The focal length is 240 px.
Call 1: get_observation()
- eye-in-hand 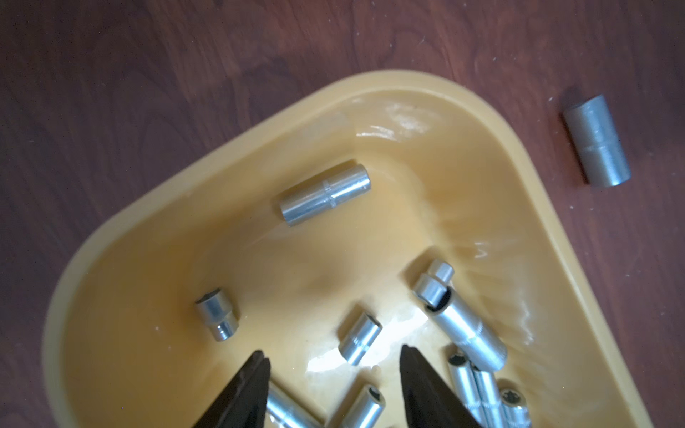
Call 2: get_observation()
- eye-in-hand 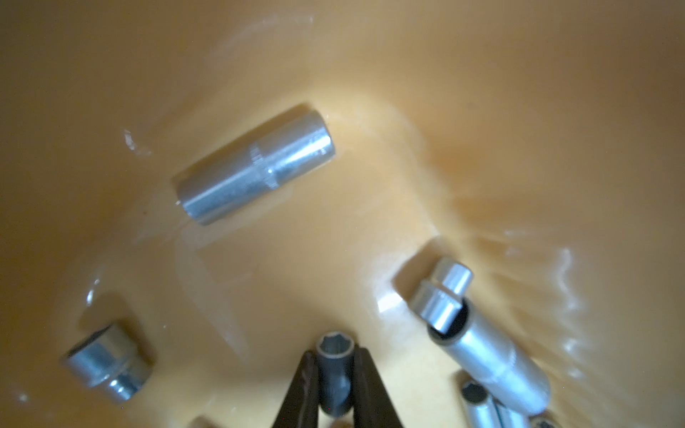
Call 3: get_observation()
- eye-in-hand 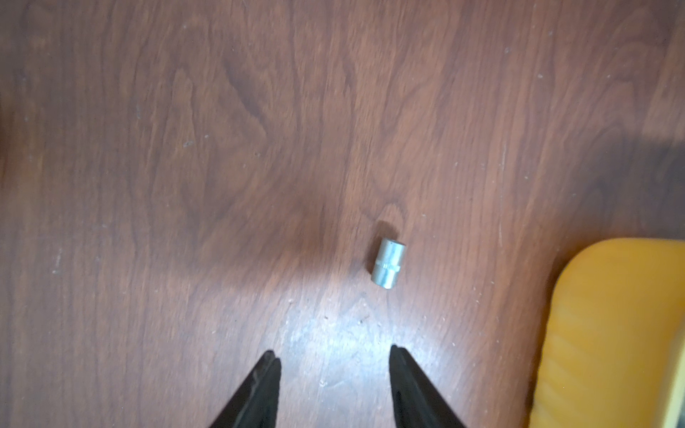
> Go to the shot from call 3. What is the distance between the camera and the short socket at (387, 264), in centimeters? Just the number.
13.0
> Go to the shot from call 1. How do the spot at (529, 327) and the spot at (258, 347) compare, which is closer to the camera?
spot at (529, 327)
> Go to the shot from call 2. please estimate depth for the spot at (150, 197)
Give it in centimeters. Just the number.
8.3
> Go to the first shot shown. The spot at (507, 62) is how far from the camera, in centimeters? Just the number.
14.3
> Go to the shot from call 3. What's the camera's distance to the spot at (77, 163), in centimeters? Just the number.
11.7
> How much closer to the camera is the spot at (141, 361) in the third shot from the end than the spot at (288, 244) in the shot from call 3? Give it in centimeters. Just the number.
3.8
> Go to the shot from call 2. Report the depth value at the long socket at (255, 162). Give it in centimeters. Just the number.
7.3
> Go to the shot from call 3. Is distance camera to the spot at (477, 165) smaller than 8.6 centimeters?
nope
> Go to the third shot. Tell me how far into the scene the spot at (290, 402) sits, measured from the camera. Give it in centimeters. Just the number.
14.6
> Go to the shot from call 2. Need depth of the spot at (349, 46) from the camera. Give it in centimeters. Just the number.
7.2
